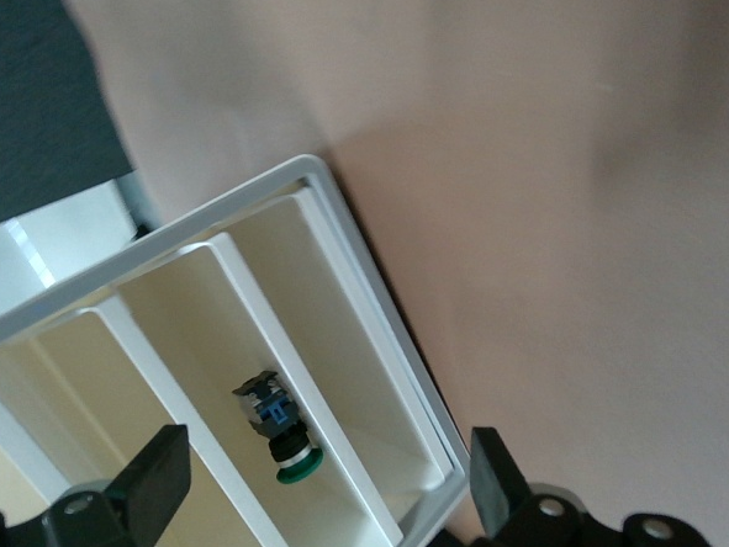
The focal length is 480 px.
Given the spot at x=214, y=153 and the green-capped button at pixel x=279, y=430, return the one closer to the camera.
Closer: the green-capped button at pixel x=279, y=430
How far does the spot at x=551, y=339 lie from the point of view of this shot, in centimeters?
Roughly 25.2 cm.
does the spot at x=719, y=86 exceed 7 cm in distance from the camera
yep
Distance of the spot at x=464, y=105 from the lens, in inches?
The depth is 8.7 in.
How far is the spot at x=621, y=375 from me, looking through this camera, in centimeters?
23.0 cm, roughly.
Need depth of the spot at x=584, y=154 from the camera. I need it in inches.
7.5 in from the camera.
